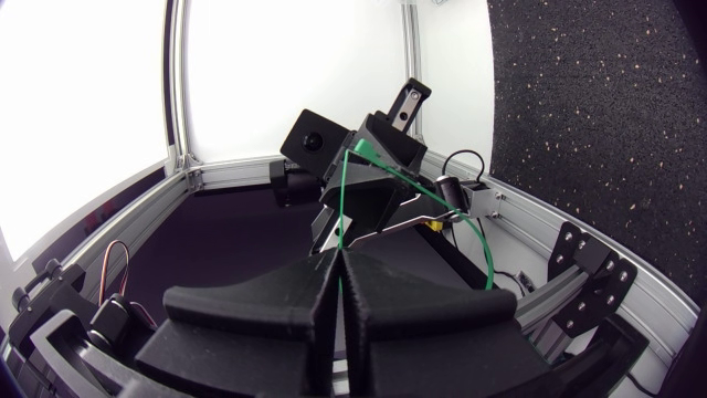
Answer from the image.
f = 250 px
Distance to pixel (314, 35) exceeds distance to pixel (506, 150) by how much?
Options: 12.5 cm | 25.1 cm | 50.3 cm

25.1 cm

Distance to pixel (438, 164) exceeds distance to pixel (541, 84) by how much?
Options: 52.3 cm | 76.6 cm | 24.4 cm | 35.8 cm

35.8 cm

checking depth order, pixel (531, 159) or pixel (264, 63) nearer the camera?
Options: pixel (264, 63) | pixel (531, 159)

pixel (531, 159)

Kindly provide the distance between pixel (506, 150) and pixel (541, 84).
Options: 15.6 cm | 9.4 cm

15.6 cm

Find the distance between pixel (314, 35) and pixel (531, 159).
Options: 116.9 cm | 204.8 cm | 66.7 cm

66.7 cm

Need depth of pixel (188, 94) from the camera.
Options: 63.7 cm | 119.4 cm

63.7 cm

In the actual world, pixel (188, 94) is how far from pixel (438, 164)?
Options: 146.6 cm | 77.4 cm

77.4 cm

